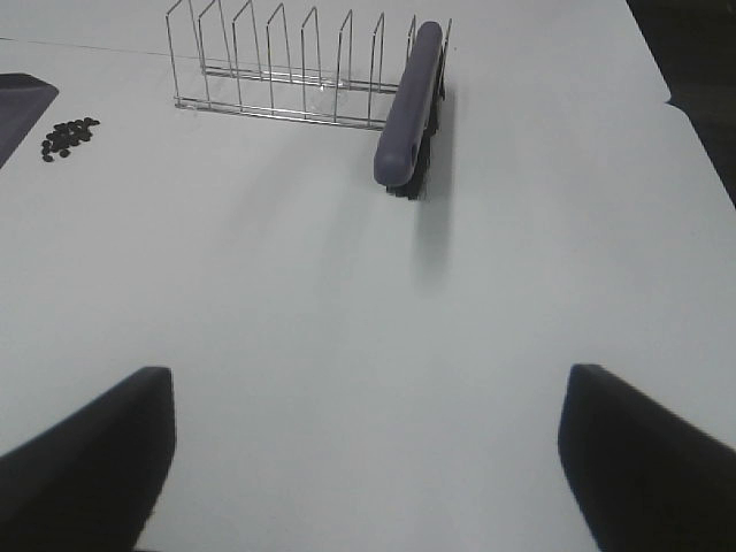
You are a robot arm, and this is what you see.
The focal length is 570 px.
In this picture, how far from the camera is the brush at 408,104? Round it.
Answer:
approx. 45cm
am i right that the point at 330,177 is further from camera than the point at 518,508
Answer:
yep
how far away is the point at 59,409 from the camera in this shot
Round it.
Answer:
approx. 39cm
